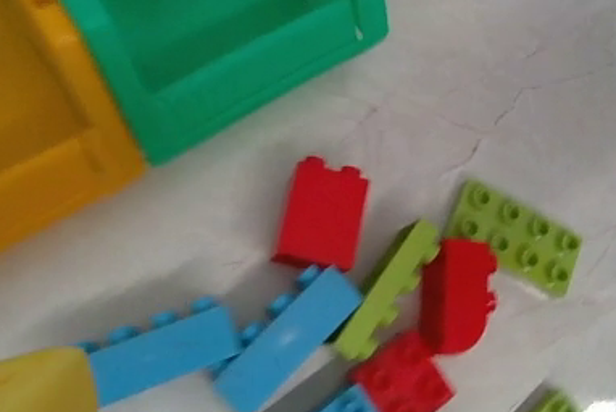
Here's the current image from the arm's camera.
The distance separating the green container at pixel column 257, row 60 from the fingertips is 181 mm.
